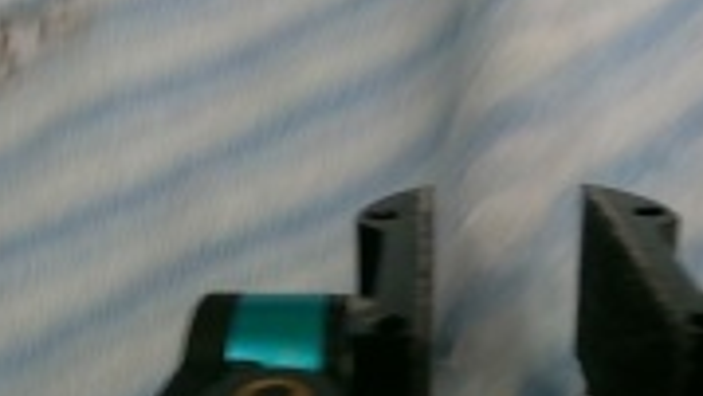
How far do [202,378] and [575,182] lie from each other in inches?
2.89

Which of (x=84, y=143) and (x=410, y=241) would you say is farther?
(x=84, y=143)

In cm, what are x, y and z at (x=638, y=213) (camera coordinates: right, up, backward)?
(3.1, -0.2, -9.0)

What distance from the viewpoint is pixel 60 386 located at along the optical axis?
0.12 metres

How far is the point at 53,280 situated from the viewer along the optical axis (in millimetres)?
139

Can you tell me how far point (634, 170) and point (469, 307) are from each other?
0.128 ft

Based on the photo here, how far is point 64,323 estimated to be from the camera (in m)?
0.12

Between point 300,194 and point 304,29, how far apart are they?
0.03 m

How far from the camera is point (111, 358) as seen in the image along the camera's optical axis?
0.12 m

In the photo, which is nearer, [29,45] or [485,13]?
[485,13]

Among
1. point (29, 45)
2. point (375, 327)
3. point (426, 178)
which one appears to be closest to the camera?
point (375, 327)

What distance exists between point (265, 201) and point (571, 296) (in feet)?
0.18

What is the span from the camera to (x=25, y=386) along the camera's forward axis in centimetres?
12.0

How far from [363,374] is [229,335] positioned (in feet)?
0.05

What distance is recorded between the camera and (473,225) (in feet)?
0.38

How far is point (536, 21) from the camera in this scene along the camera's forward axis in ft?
0.47

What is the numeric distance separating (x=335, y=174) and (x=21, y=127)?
60 millimetres

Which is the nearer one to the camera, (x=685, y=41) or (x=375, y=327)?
(x=375, y=327)

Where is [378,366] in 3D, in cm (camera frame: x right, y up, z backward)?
(0.2, -1.4, -7.2)

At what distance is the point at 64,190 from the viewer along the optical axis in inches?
5.90

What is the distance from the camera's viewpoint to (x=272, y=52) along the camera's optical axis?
0.511 feet

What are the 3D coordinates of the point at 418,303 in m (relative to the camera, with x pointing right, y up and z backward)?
(0.006, -0.010, -0.076)

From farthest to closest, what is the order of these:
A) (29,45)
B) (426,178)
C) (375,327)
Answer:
1. (29,45)
2. (426,178)
3. (375,327)
